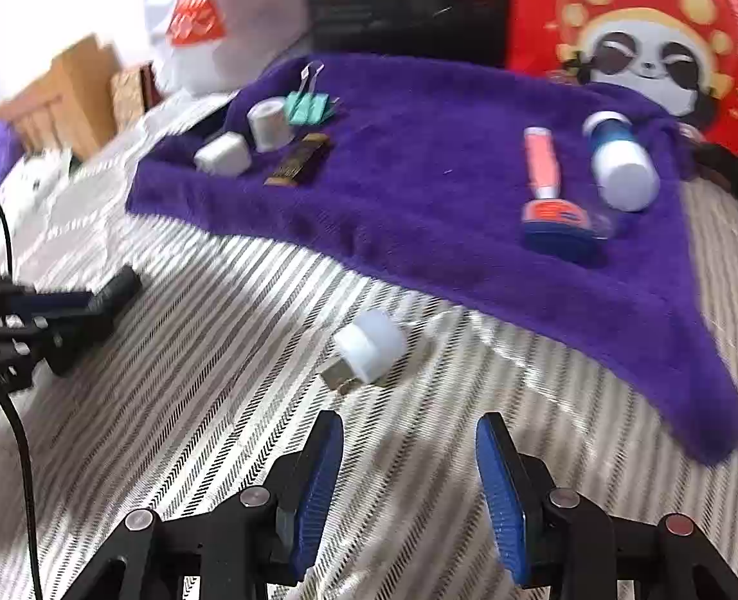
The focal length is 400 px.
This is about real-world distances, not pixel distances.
how far away is point 695,342 from point 342,543

approximately 14.6 centimetres

Between point 342,543 and point 321,220, what's closest to the camera?

point 342,543

How far does the camera sit from point 467,561?

approximately 10.7 centimetres

Let me know the depth of point 695,342.

approximately 10.7 centimetres

In three-dimensional space, how far apart are point 463,419 and point 518,343?

approximately 4.2 centimetres

Which object lies further away from the lens, point 463,419 or point 300,206?

point 300,206

Point 518,343: more than 10 centimetres from the lens or not? Reply YES or NO.

YES

How far apart, point to point, are point 321,220 and point 300,206?

approximately 1.3 centimetres

